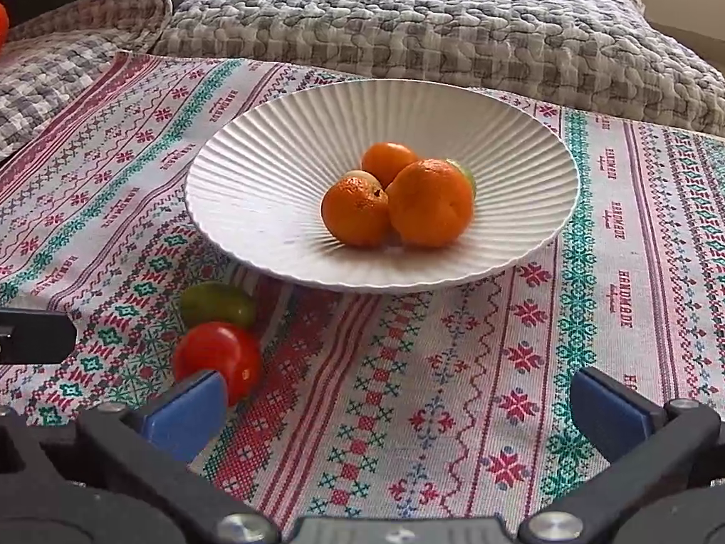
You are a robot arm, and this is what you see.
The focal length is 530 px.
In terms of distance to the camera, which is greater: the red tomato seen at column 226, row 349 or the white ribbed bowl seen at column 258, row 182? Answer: The white ribbed bowl.
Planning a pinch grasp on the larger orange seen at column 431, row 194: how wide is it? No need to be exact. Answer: 39 mm.
